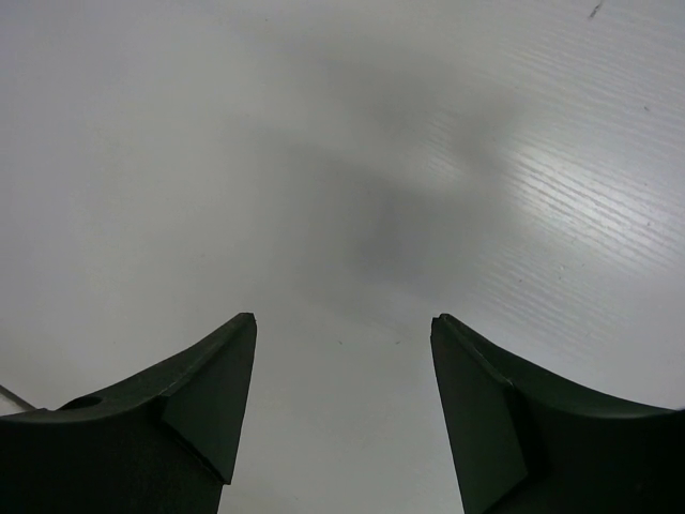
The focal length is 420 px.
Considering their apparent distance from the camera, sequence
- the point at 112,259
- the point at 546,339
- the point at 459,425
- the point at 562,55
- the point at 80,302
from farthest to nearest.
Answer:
1. the point at 80,302
2. the point at 112,259
3. the point at 546,339
4. the point at 562,55
5. the point at 459,425

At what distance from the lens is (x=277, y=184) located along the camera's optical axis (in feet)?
0.926

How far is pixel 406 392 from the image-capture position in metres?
0.293

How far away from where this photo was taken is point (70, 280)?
35.8cm

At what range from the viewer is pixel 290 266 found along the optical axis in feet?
0.967

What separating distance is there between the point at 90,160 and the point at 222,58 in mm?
138

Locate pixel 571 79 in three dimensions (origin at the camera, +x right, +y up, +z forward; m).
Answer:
(0.117, 0.097, 0.222)

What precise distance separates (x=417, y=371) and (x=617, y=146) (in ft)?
0.587

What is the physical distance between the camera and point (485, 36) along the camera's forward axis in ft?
0.748

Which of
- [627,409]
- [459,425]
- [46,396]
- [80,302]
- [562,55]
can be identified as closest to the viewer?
[627,409]

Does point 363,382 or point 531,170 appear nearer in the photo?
point 531,170

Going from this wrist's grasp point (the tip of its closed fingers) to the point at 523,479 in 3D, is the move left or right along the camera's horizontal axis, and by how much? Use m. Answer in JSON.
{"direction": "right", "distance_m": 0.034}

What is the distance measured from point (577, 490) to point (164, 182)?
1.026 ft

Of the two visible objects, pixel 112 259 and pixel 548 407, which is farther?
pixel 112 259

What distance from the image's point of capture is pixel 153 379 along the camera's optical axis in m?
0.088

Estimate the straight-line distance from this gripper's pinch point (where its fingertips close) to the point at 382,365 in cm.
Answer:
15.5

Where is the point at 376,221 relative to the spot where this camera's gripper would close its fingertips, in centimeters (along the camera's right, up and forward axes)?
(1.9, 4.8, 12.1)

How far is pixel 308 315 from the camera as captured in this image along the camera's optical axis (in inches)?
11.80

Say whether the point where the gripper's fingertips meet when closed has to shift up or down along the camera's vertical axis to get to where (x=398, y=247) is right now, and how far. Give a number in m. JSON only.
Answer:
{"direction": "up", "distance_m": 0.031}

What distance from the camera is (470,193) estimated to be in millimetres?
250

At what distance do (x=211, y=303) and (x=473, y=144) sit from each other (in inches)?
8.59

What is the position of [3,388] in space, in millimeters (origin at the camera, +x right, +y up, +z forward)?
(-348, -126, 418)

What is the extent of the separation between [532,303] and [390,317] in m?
0.089

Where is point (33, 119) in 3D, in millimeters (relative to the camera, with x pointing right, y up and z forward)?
(-249, 112, 327)

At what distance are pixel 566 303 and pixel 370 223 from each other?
128 millimetres

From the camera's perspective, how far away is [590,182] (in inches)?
9.08
